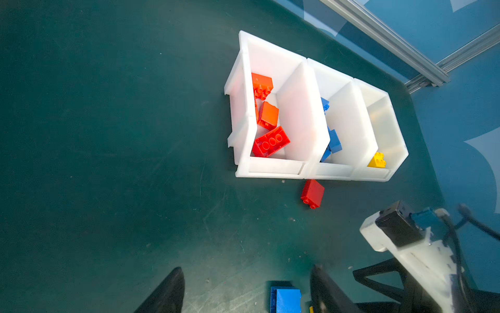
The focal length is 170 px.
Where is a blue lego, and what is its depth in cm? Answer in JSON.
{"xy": [285, 296], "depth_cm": 23.0}
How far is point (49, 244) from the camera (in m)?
0.16
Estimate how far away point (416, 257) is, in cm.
16.4
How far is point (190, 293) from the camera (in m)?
0.20
